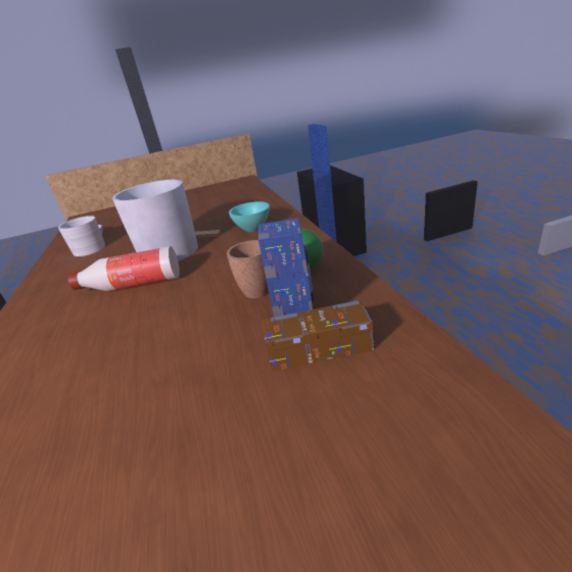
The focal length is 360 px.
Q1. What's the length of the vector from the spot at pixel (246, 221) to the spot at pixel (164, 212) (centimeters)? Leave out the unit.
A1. 15.7

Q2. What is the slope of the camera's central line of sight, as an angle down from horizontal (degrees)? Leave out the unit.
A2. 30

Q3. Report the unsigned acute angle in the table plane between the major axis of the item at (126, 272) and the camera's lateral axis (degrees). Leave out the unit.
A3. 7

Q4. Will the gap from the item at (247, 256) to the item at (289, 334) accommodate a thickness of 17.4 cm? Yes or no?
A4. no

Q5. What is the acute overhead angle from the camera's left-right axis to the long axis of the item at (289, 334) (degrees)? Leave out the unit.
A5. 7

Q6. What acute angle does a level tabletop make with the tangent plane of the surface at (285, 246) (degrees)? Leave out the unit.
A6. 90

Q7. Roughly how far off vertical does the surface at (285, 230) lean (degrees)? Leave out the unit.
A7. 89

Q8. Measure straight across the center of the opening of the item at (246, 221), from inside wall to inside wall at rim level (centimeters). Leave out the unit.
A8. 7.6

